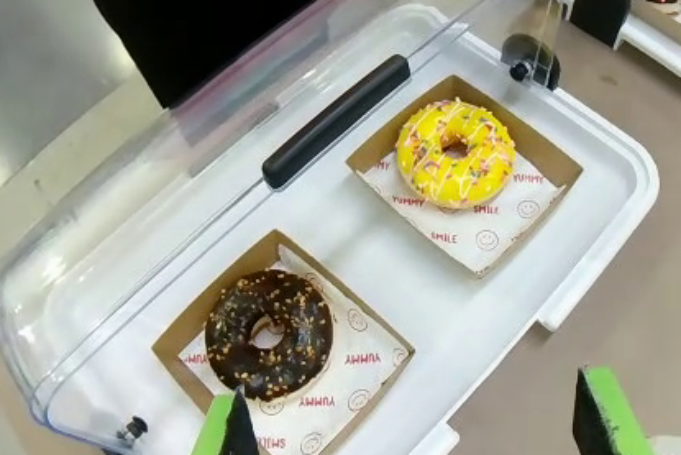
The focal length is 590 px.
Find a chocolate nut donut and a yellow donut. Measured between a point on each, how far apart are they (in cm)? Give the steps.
Chocolate nut donut: pixel (274, 298), depth ≈ 40.7 cm
Yellow donut: pixel (450, 179), depth ≈ 45.0 cm
Offset across the image ≈ 15.2 cm
Depth offset = 45.0 − 40.7 = 4.3 cm
Distance = √(offset across the image² + depth offset²) = √(15.2² + 4.3²) = 15.8 cm
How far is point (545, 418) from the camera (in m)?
0.401
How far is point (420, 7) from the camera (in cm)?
33.7
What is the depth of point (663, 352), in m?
0.420
